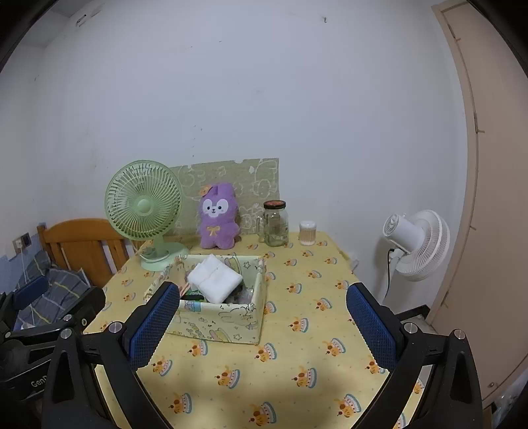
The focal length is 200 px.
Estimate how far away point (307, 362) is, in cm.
26.8
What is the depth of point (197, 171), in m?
0.699
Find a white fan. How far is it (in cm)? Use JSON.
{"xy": [420, 237], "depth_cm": 58.8}
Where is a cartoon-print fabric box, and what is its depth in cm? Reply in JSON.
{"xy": [200, 320], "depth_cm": 29.7}
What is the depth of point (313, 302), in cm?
40.8
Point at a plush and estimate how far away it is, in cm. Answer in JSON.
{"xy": [218, 206], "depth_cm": 66.3}
